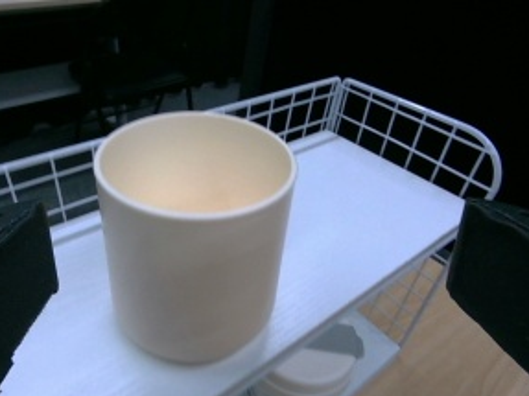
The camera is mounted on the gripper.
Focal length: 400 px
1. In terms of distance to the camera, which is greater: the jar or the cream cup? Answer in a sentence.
I'd go with the jar.
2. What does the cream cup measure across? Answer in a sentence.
That'd be about 7.2 centimeters.
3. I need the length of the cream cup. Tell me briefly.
11.6 centimeters end to end.
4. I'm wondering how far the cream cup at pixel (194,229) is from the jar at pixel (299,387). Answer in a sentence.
I get 18.0 centimeters.
